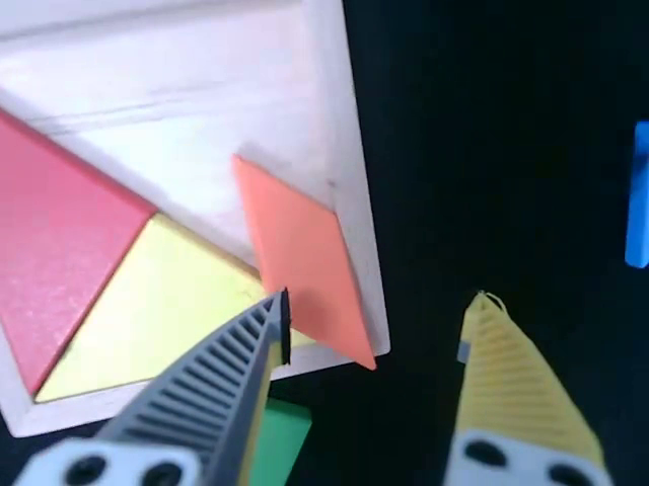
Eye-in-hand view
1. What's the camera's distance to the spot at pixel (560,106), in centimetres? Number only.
14.4
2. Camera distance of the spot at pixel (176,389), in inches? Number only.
3.5
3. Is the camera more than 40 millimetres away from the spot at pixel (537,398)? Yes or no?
Yes
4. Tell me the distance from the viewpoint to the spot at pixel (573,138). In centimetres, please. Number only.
14.7
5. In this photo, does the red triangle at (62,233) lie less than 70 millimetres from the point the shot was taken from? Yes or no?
No
